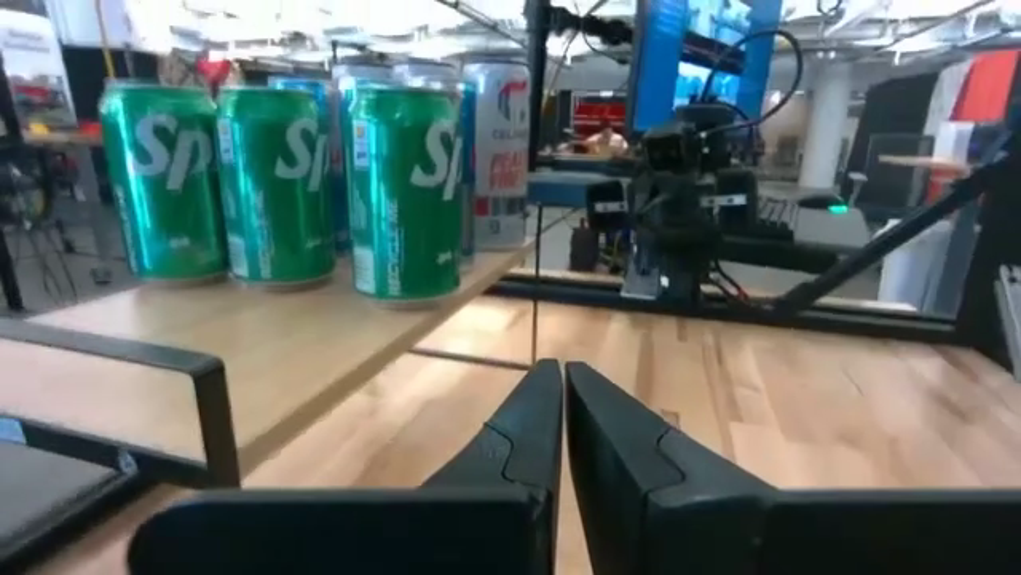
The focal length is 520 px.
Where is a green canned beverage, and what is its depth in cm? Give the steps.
Position in the image: (402, 154)
Opposite edges: (402, 87), (402, 301)
Span in the image = 301 - 87 = 214 px
Real span ≈ 11.5 cm
Depth = focal length * real span / span in the image = 520 * 11.5 / 214 = 27.9 cm
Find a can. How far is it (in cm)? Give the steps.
Position in the image: (157, 118)
Opposite edges: (155, 84), (172, 282)
Span in the image = sqrt((172 - 155)^2 + (282 - 84)^2) = 199 px
Real span ≈ 11.6 cm
Depth = focal length * real span / span in the image = 520 * 11.6 / 199 = 30.3 cm
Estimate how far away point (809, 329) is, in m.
0.688
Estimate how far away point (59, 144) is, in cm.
303.5
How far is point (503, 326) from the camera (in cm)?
67.8
